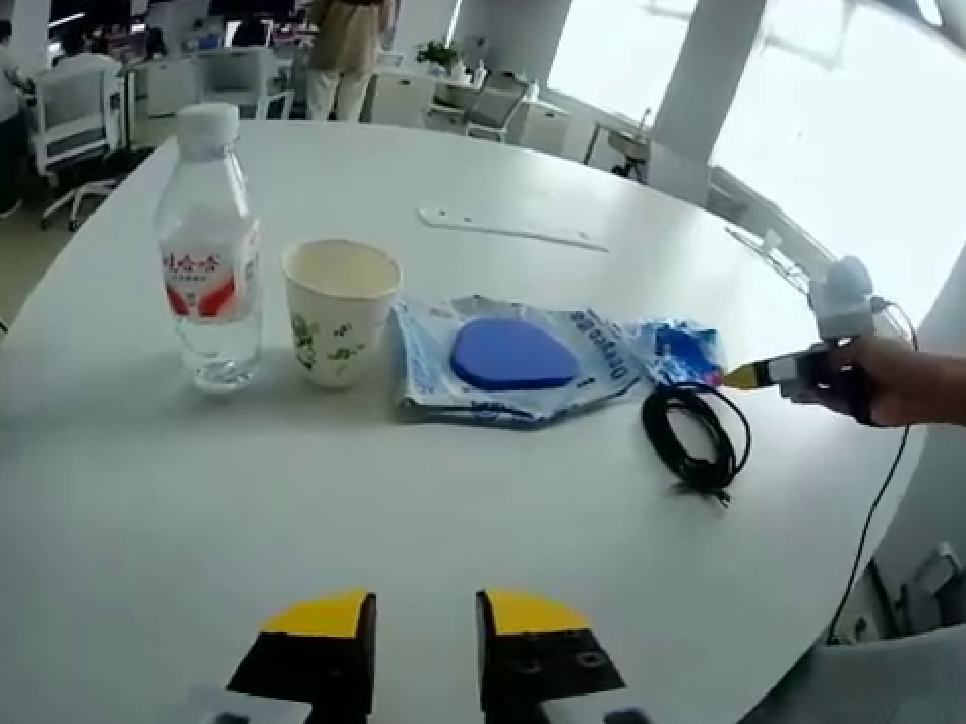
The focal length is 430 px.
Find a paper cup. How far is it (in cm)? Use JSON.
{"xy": [340, 281], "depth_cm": 27.5}
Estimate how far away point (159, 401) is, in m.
0.243
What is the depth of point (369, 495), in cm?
23.5
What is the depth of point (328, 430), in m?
0.259
